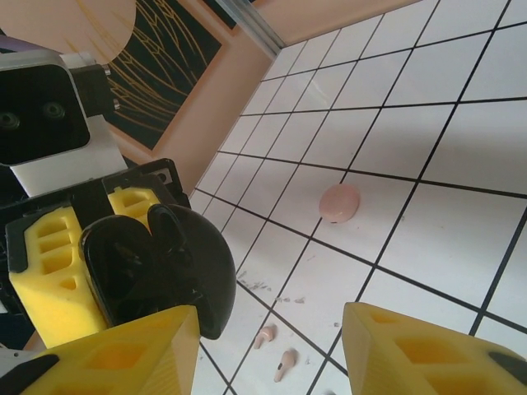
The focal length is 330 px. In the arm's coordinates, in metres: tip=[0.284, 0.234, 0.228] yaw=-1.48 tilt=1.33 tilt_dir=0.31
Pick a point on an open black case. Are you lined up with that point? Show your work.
Open black case: pixel (156, 271)
Spot straight below the gripper: below the picture
Error right in the picture ≈ -0.034 m
Error up in the picture ≈ 0.022 m
Picture right, in the arm's axes = (cos(yaw), sin(yaw)) = (cos(-1.48), sin(-1.48)) = (0.091, -0.996)
Picture up, in the arm's axes = (-sin(yaw), cos(yaw)) = (0.996, 0.091)
Move = error right · picture right + error up · picture up = -0.034 · (0.091, -0.996) + 0.022 · (0.996, 0.091) = (0.019, 0.036) m
Target = tip + move = (0.284, 0.234) + (0.019, 0.036) = (0.303, 0.270) m
Distance to move = √(0.019² + 0.036²) = 0.041 m
Lined up (within 0.02 m)? 0.041 ≥ 0.02, so no
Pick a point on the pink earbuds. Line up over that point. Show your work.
Pink earbuds: pixel (288, 360)
Spot straight below the gripper: below the picture
Error right in the picture ≈ -0.163 m
Error up in the picture ≈ 0.080 m
Picture right, in the arm's axes = (cos(yaw), sin(yaw)) = (cos(-1.48), sin(-1.48)) = (0.091, -0.996)
Picture up, in the arm's axes = (-sin(yaw), cos(yaw)) = (0.996, 0.091)
Move = error right · picture right + error up · picture up = -0.163 · (0.091, -0.996) + 0.080 · (0.996, 0.091) = (0.065, 0.170) m
Target = tip + move = (0.284, 0.234) + (0.065, 0.170) = (0.349, 0.404) m
Distance to move = √(0.065² + 0.170²) = 0.182 m
Lined up already (within 0.02 m)? 0.182 ≥ 0.02, so no
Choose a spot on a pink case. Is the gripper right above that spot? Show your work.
Pink case: pixel (339, 202)
Spot straight below the gripper: below the picture
Error right in the picture ≈ -0.059 m
Error up in the picture ≈ 0.226 m
Picture right, in the arm's axes = (cos(yaw), sin(yaw)) = (cos(-1.48), sin(-1.48)) = (0.091, -0.996)
Picture up, in the arm's axes = (-sin(yaw), cos(yaw)) = (0.996, 0.091)
Move = error right · picture right + error up · picture up = -0.059 · (0.091, -0.996) + 0.226 · (0.996, 0.091) = (0.220, 0.079) m
Target = tip + move = (0.284, 0.234) + (0.220, 0.079) = (0.504, 0.313) m
Distance to move = √(0.220² + 0.079²) = 0.234 m
Lined up (within 0.02 m)? 0.234 ≥ 0.02, so no
